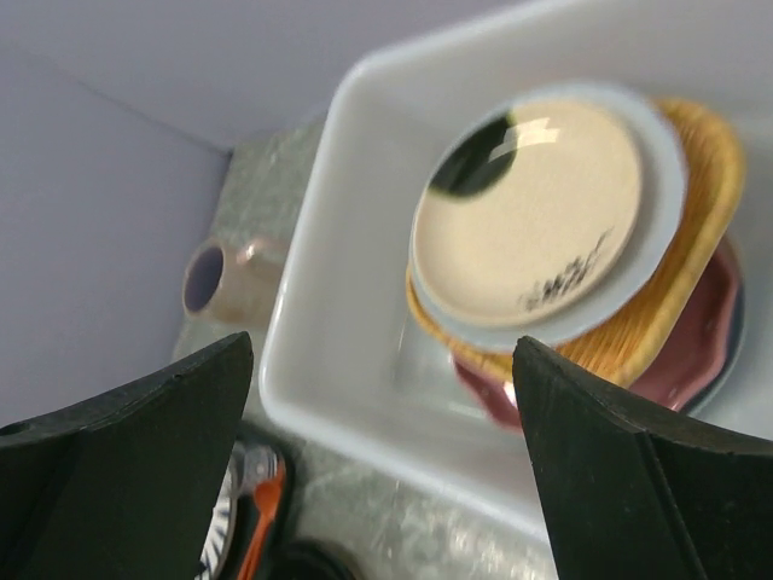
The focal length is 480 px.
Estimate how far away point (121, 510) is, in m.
0.080
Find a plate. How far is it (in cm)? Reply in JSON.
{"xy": [527, 210], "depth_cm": 29.9}
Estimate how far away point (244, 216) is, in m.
0.728
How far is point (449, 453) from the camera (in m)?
0.289
